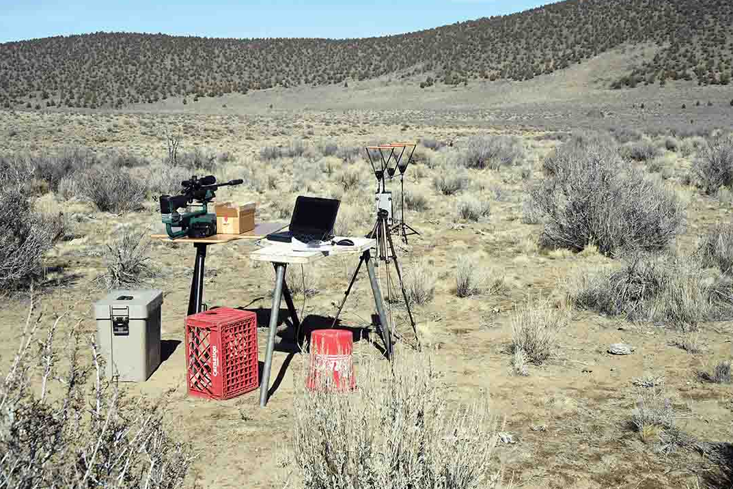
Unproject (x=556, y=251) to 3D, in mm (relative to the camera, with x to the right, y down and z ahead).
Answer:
(2845, 107, 10348)

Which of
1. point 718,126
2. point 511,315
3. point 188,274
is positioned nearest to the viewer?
point 511,315

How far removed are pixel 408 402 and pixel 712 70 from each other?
64.1 m

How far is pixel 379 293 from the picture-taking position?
18.9ft

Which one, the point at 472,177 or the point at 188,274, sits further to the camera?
the point at 472,177

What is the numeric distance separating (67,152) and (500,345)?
1812cm

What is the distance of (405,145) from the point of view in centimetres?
975

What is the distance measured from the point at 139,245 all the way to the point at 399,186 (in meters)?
8.04

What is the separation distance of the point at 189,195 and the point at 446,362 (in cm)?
267

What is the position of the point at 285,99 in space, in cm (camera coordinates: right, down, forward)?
(-853, -1525, 7294)

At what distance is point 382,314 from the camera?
578 cm

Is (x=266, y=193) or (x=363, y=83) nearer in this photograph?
(x=266, y=193)

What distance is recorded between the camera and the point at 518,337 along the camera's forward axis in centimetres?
620

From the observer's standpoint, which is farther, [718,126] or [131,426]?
[718,126]

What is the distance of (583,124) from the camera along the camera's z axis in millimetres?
39543

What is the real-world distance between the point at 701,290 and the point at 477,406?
355 cm

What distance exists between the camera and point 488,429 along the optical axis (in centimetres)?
459

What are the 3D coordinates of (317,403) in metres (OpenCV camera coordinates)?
(-0.22, 0.72, 3.13)

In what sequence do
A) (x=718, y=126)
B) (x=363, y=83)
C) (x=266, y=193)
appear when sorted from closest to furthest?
(x=266, y=193)
(x=718, y=126)
(x=363, y=83)

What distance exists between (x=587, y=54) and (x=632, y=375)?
2711 inches

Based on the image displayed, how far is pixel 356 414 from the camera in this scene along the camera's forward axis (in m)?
3.07

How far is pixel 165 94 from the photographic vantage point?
242 feet

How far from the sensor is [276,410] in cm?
511
